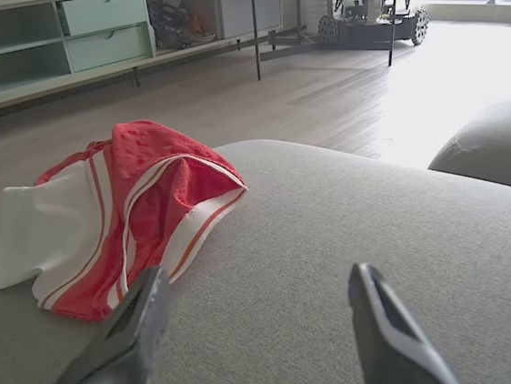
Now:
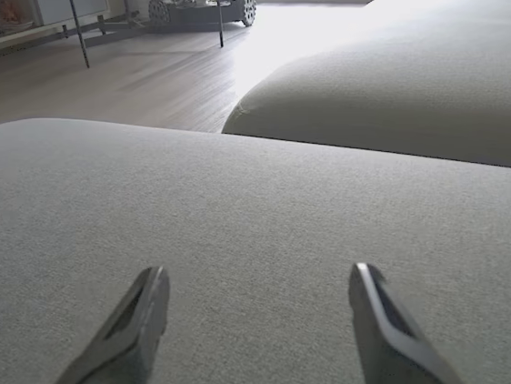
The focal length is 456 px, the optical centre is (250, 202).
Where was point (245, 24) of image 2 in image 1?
[413, 42]
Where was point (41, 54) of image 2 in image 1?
[216, 63]
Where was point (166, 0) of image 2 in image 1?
[337, 17]
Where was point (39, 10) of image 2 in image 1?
[222, 24]
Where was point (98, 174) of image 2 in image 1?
[365, 209]
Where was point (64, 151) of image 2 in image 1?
[320, 180]
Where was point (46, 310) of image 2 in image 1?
hidden
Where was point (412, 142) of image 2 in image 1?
out of view
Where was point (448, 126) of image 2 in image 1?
out of view
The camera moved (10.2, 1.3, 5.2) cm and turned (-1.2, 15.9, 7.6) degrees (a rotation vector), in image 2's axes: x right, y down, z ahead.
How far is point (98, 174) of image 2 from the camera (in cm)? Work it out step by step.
Match in image 1: (365, 209)
Lens distortion: small
Corrected for the turn = (365, 209) rotated by (1.2, -15.9, -7.6) degrees = (236, 193)
Parallax in x = 236 − 98 = 138 px
Pixels from centre = 236 − 250 = -14 px
Depth = (focal length × move right − pixels from centre × move ahead) ÷ parallax = (456 × 10.2 − (-14) × 5.2) ÷ 138 = (4651.2 − (-72.8)) ÷ 138 = 4724 ÷ 138 = 34.2 cm
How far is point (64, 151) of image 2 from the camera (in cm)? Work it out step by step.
Match in image 1: (320, 180)
Lens distortion: small
Corrected for the turn = (320, 180) rotated by (1.2, -15.9, -7.6) degrees = (189, 170)
Parallax in x = 189 − 64 = 125 px
Pixels from centre = 189 − 250 = -61 px
Depth = (focal length × move right − pixels from centre × move ahead) ÷ parallax = (456 × 10.2 − (-61) × 5.2) ÷ 125 = (4651.2 − (-317.2)) ÷ 125 = 4968.4 ÷ 125 = 39.7 cm
